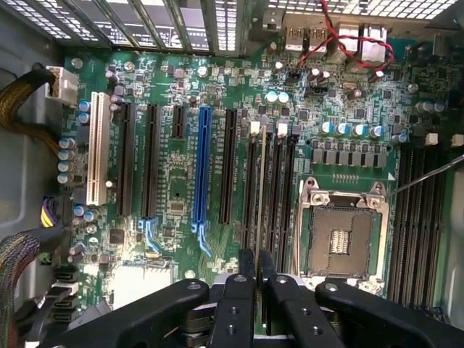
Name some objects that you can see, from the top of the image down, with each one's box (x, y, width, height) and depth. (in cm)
1. green motherboard: [65, 39, 395, 270]; 22.8 cm
2. white expansion slot: [86, 92, 25, 113]; 21.0 cm
3. black expansion slot: [116, 102, 20, 115]; 21.5 cm
4. black expansion slot: [141, 104, 20, 114]; 21.6 cm
5. black expansion slot: [171, 105, 15, 34]; 21.7 cm
6. blue expansion slot: [192, 107, 20, 150]; 22.1 cm
7. black expansion slot: [219, 109, 18, 115]; 22.3 cm
8. black expansion slot: [276, 126, 23, 147]; 21.6 cm
9. black memory slot: [261, 130, 12, 115]; 22.7 cm
10. black expansion slot: [241, 136, 17, 113]; 22.7 cm
11. black memory slot: [267, 137, 17, 122]; 23.0 cm
12. black expansion slot: [387, 146, 57, 164]; 23.3 cm

